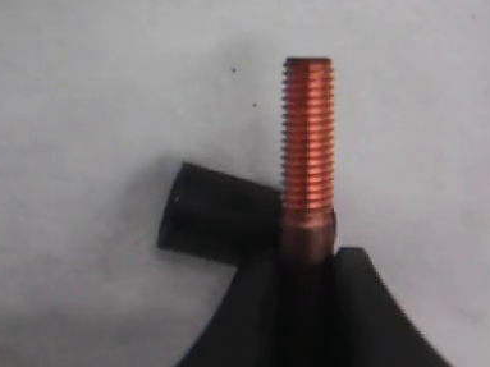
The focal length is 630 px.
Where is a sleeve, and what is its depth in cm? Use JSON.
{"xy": [200, 206], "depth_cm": 13.2}
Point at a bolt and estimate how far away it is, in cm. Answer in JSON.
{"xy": [308, 138], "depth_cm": 10.5}
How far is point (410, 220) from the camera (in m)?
0.149
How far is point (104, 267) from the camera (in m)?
0.137
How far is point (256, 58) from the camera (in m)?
0.138
